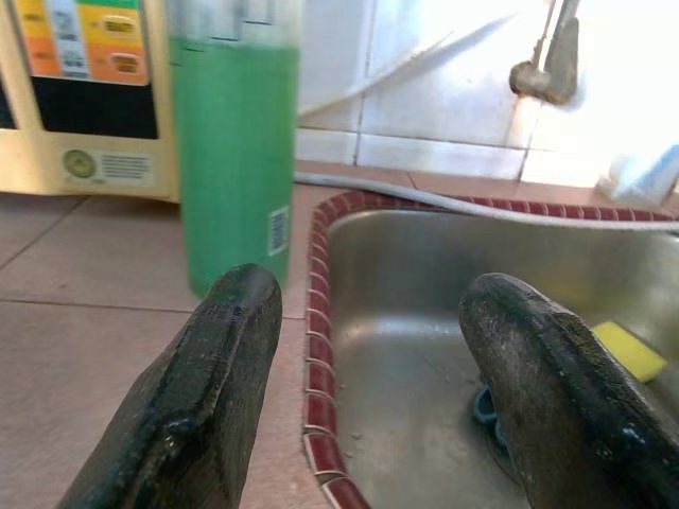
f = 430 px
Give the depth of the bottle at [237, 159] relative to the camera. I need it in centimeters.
About 19.8 cm
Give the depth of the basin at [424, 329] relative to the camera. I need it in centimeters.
About 46.0 cm
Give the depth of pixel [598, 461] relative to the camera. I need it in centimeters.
About 5.8 cm
